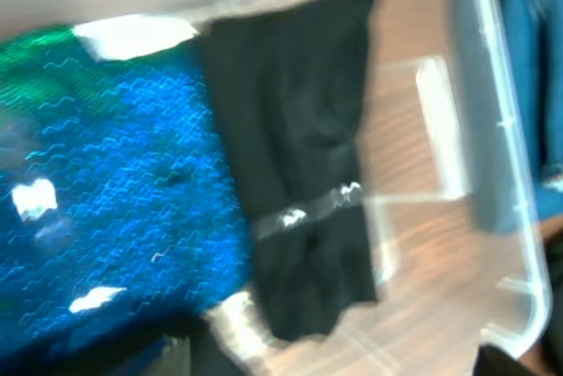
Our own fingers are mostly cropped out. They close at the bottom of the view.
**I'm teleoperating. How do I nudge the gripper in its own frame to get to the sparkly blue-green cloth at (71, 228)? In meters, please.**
0.120 meters left / 0.028 meters down / 0.108 meters forward

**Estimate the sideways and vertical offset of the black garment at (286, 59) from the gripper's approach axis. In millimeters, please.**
24 millimeters left / 37 millimeters up

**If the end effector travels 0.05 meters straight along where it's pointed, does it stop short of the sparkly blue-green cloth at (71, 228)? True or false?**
True

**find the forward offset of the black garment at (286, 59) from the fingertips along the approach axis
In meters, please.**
Approx. 0.185 meters

